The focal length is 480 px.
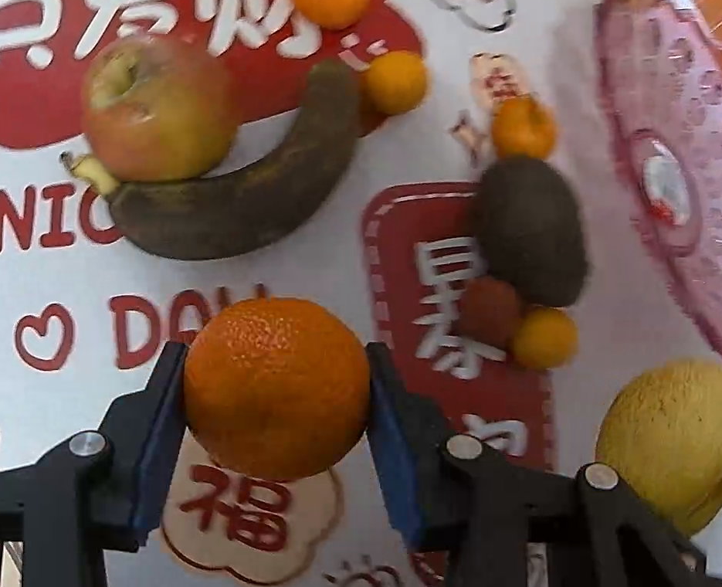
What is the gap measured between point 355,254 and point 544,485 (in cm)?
15.8

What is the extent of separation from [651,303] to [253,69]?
29.2 cm

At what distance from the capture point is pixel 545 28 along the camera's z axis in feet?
0.99

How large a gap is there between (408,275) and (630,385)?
12.0 cm

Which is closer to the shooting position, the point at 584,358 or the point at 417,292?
the point at 417,292

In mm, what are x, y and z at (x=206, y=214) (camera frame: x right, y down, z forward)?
(-61, -31, 180)

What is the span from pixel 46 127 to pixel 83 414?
0.466 ft

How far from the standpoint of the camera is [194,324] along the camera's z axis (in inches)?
7.76

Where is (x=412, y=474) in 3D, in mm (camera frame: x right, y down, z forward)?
(10, 33, 82)

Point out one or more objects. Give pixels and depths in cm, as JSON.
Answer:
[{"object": "small reddish fruit", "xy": [490, 312], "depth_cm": 21.7}, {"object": "dark avocado", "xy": [528, 230], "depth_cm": 20.1}, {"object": "blackened banana", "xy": [249, 198], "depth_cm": 18.4}, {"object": "tangerine", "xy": [525, 129], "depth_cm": 23.2}, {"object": "small yellow-orange fruit", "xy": [544, 337], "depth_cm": 22.0}, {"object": "red-green apple", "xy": [154, 110], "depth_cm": 14.9}]

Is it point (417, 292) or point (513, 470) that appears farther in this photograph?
point (417, 292)

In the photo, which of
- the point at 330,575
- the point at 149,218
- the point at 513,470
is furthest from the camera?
the point at 330,575

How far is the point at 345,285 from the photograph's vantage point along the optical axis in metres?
0.22

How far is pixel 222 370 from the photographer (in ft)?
0.32

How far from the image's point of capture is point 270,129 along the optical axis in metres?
0.22

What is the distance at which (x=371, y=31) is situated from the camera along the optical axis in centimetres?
25.1

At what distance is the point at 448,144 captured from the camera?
0.825 feet

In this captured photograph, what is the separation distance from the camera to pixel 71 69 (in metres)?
0.19
